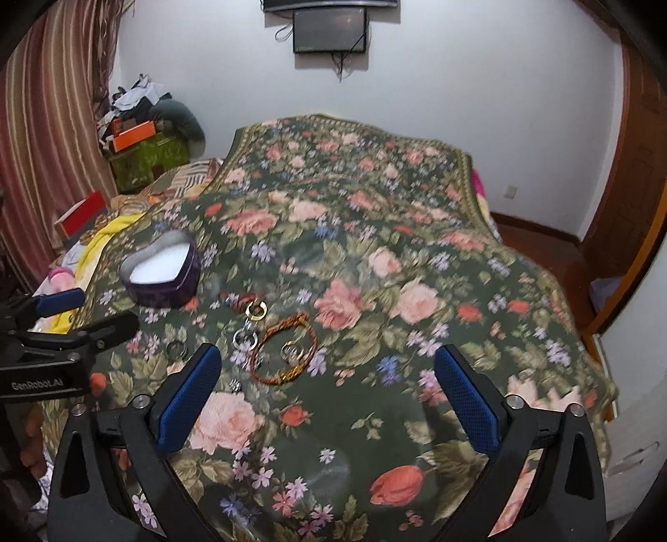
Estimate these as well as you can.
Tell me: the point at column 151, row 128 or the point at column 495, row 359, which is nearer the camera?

the point at column 495, row 359

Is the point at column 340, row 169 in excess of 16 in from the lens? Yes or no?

yes

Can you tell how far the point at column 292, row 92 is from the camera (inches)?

~47.5 in

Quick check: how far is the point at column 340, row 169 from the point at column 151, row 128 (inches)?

~51.3 in

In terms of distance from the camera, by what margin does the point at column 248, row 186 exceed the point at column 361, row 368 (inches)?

~15.2 in

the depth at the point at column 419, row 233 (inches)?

~11.9 in

